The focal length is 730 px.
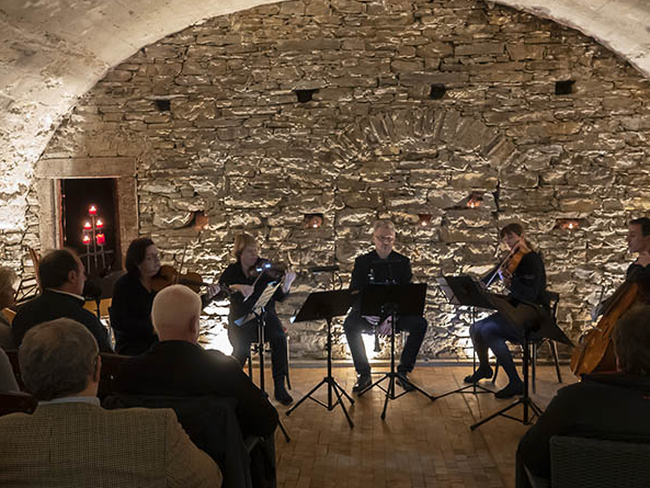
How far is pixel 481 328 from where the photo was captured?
19.6 feet

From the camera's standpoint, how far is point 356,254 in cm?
719

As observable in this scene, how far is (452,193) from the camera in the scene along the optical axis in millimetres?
7084

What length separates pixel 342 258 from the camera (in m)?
7.21

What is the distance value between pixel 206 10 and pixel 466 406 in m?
4.16

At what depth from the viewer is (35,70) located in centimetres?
614

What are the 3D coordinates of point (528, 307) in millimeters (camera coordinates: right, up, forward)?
(1320, -412, 4742)

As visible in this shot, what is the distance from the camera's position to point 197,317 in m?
3.07

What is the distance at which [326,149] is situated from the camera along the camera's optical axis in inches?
282

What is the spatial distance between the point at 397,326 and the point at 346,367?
883mm

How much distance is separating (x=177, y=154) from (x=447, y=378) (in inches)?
133

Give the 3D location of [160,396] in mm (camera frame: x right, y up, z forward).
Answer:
(-621, -575, 2764)

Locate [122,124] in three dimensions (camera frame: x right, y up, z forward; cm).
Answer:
(-201, 118, 725)

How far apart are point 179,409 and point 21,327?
179cm

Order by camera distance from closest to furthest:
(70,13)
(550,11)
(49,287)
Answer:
1. (49,287)
2. (70,13)
3. (550,11)

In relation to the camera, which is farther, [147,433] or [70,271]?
[70,271]

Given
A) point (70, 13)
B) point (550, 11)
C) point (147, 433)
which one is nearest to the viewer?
point (147, 433)

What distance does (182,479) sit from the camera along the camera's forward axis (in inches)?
81.7

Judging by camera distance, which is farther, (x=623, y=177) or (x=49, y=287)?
(x=623, y=177)

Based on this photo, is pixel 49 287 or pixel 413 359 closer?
pixel 49 287

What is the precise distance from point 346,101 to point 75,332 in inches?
206

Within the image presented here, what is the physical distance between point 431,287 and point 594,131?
2155 mm

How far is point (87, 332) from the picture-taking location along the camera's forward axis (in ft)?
7.40
